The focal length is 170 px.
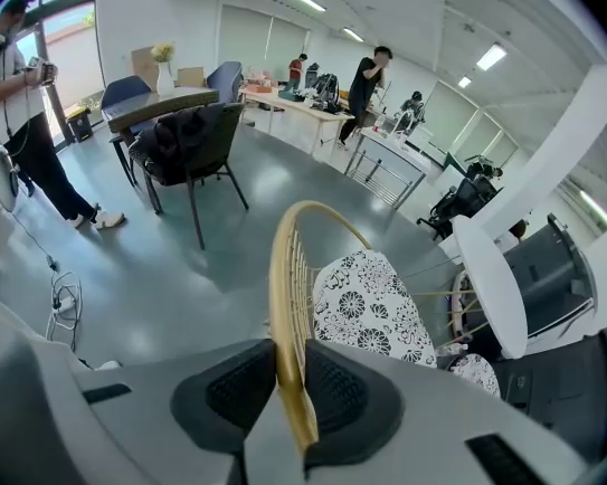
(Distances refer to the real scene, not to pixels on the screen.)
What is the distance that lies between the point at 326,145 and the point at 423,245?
7.905ft

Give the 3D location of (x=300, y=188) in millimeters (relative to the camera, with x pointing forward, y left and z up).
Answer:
(1431, 26, 466)

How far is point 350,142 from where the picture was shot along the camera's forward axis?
346.4 centimetres

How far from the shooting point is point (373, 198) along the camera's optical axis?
1670mm

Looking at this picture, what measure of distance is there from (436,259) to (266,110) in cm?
458.9

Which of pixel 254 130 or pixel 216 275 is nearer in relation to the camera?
pixel 216 275

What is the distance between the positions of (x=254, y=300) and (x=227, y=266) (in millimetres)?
244

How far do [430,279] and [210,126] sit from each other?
1.72 metres

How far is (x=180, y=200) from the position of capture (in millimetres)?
1054

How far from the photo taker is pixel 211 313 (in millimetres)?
712

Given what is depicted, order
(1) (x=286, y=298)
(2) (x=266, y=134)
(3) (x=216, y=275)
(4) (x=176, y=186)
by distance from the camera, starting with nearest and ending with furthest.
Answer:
(1) (x=286, y=298)
(3) (x=216, y=275)
(4) (x=176, y=186)
(2) (x=266, y=134)

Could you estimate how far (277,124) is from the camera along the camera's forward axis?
305.5cm

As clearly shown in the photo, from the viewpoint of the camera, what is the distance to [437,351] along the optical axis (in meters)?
0.85

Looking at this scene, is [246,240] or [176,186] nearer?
[246,240]

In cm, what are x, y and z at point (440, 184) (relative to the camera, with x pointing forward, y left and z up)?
(355.5, -342.9, 149.3)

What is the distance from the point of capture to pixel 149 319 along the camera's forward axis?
0.60m

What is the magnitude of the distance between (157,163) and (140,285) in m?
0.68

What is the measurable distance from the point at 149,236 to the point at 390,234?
182.3cm

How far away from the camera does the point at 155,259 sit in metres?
0.77

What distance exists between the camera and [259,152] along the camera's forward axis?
166.3cm

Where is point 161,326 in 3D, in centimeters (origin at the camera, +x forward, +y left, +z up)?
(60.0, 68.5, -39.7)

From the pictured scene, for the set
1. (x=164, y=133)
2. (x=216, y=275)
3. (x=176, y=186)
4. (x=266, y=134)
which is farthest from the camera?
(x=266, y=134)
